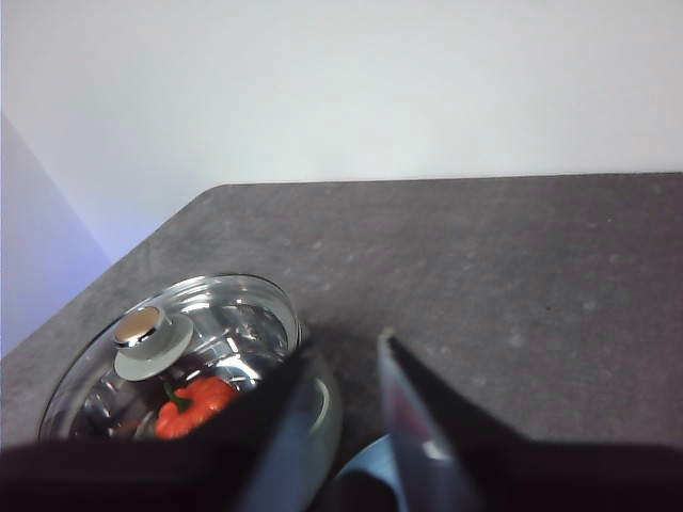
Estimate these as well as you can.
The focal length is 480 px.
Operator: A person stands in front of the camera, facing it. Which of their hands, left or right, is nearer to the pumpkin at pixel <192, 403>?
Robot: right
Operator: If a level laser beam moves downward across the image from its top, which of the pumpkin at pixel <192, 403> or the lid at pixel <245, 321> does it cross first?
Robot: the lid
Operator: Reading the photo row by row from the bottom, which of the lid at pixel <245, 321> or the pumpkin at pixel <192, 403> would you reach first?
Robot: the pumpkin
